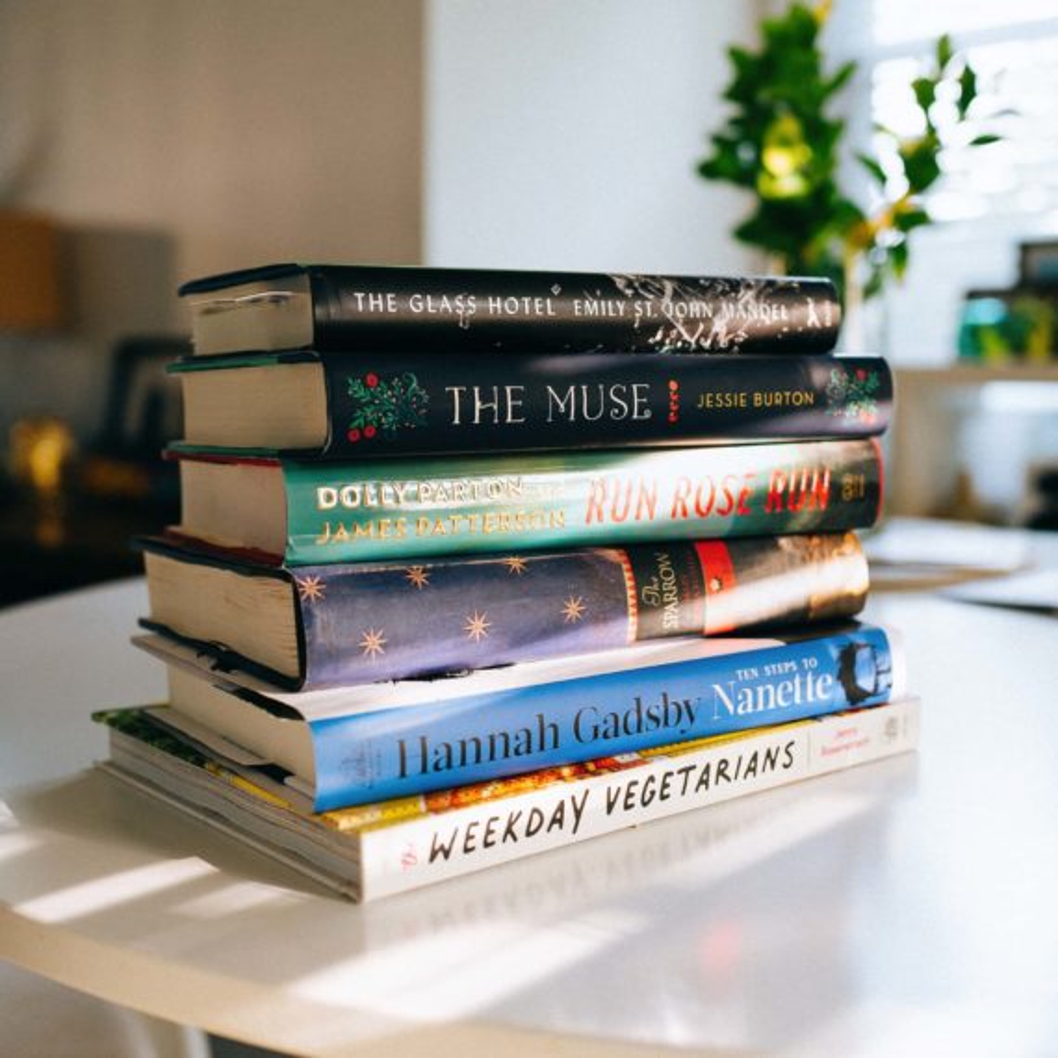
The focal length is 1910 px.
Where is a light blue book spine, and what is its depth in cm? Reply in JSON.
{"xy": [594, 715], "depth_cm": 72.7}
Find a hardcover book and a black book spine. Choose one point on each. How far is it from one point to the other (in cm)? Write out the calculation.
Hardcover book: at (492, 804), depth ≈ 68.4 cm
Black book spine: at (594, 403), depth ≈ 74.6 cm
Difference across the image ≈ 15.3 cm
Depth difference = 74.6 − 68.4 = 6.2 cm
Straight-line distance = √(difference across the image² + depth difference²) = √(15.3² + 6.2²) = 16.5 cm
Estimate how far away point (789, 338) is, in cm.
81.1
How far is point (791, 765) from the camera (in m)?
0.778
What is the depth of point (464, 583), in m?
0.720
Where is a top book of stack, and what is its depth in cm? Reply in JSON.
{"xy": [503, 309], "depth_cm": 72.7}
